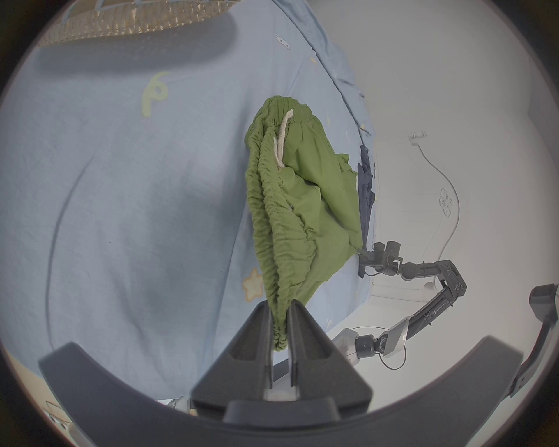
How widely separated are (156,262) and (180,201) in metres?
0.051

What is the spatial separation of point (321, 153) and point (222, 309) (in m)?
0.215

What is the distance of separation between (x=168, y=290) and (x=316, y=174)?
0.193 meters

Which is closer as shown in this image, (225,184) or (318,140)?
(225,184)

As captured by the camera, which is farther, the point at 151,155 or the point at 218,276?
the point at 218,276

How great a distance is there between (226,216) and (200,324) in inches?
4.17

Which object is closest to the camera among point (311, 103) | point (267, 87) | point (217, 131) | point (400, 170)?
point (217, 131)

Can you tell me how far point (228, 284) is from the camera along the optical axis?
0.139 metres

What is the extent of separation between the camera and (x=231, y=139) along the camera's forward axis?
0.141 metres

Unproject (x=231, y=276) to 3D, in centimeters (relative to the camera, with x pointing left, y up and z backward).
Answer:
(4.8, -5.3, -14.2)

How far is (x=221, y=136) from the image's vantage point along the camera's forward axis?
0.435 ft

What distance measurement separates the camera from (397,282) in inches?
31.50

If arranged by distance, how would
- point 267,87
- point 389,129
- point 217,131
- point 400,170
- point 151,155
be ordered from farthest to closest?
point 389,129 → point 400,170 → point 267,87 → point 217,131 → point 151,155

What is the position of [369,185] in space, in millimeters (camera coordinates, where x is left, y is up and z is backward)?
(-493, 208, -735)

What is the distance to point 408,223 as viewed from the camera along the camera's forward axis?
864mm

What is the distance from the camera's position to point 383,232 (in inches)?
37.98

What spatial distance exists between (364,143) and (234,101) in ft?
3.047

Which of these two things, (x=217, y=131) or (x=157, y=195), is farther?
(x=217, y=131)

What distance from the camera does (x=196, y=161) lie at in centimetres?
11.6

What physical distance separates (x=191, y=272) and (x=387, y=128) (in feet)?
6.031

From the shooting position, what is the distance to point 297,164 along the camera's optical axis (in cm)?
16.9

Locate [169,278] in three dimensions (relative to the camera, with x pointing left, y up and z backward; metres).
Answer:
(0.086, -0.043, -0.098)

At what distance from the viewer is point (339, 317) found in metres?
0.418
